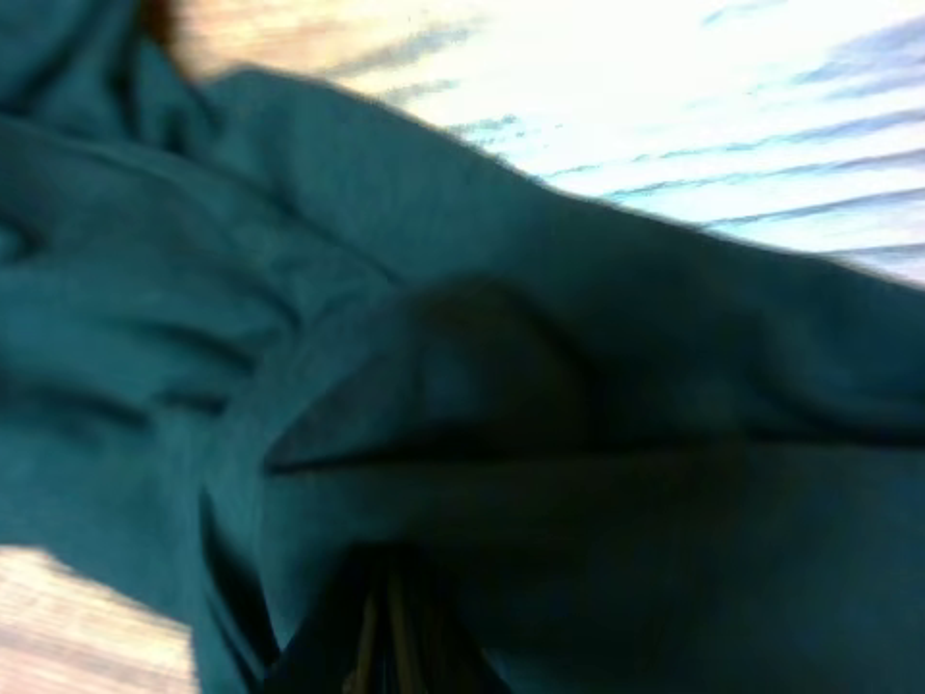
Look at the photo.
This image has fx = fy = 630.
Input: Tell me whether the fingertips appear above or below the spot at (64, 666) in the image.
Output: above
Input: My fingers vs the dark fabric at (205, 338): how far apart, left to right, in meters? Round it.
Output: left: 0.05m
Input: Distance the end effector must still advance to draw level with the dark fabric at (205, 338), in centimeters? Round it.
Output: roughly 9cm
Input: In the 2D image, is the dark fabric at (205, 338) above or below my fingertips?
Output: above
